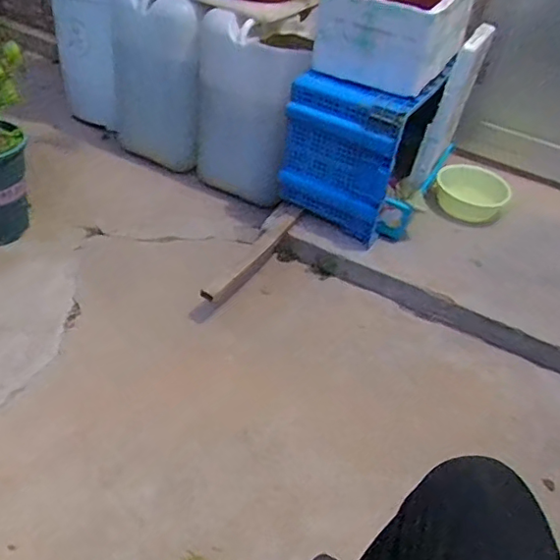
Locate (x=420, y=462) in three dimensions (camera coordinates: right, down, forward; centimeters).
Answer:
(28.2, 36.4, 114.0)

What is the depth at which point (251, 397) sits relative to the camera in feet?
3.679

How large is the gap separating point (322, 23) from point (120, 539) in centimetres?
115.1

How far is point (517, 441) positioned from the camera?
1.135m

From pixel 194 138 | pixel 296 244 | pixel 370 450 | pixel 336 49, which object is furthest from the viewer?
pixel 194 138

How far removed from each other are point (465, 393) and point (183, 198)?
0.907 metres

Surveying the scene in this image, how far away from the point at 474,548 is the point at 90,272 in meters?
1.098

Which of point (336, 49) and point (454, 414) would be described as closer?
point (454, 414)

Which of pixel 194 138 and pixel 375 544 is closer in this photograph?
pixel 375 544

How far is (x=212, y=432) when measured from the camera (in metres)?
1.061

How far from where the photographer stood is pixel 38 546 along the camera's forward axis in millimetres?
891

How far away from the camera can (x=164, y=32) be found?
1558 millimetres

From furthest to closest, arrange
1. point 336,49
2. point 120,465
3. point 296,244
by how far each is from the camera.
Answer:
1. point 296,244
2. point 336,49
3. point 120,465

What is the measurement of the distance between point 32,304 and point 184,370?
40.5cm

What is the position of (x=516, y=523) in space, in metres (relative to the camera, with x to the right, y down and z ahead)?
(0.216, 0.222, 0.521)

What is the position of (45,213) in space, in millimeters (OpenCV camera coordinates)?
(-612, -173, 1489)

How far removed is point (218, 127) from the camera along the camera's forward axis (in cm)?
159.2

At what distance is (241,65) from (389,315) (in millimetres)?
735

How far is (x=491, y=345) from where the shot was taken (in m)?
1.305

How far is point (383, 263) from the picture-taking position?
1.395 m

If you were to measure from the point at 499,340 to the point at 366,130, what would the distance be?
1.867 ft

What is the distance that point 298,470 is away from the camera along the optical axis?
1013 millimetres

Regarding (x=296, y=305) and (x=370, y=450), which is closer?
(x=370, y=450)
